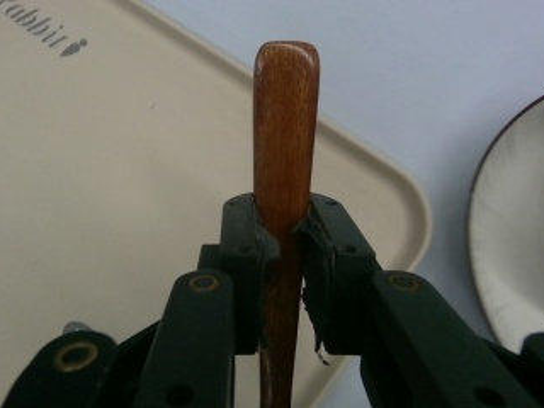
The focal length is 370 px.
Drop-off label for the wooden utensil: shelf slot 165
Prompt: What's the camera depth reading for the spot at (70,19)?
Response: The camera is 24.8 cm from the spot at (70,19).

Prompt: How much distance separates the camera from the point seen at (284,128)?
Response: Its depth is about 8.6 cm.

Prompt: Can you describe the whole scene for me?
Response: A dark two-fingered gripper is holding a glossy reddish-brown wooden handle upright in the view. Behind it is a cream tray with rounded corners and some printed lettering, resting on a pale surface. Part of a whitish plate with a dark rim shows at the right edge.

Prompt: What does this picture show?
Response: It shows a dark gripper holding a brown wooden handle over a cream tray, with part of a plate to the right.

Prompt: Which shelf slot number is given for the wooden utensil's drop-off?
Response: The label gives shelf slot 165.

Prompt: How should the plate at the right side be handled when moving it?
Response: Hold it by the rim, keep it level, and set it down gently so it doesn't chip.

Prompt: How much distance separates the camera from the spot at (303,369)?
Response: Somewhere near 19.3 cm.

